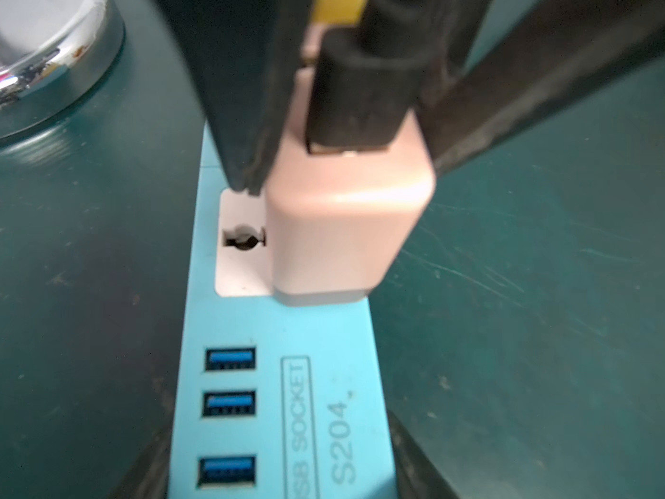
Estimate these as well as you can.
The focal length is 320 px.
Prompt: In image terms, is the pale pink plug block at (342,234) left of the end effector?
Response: nope

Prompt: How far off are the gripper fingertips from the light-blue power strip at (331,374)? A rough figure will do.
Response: 3 cm

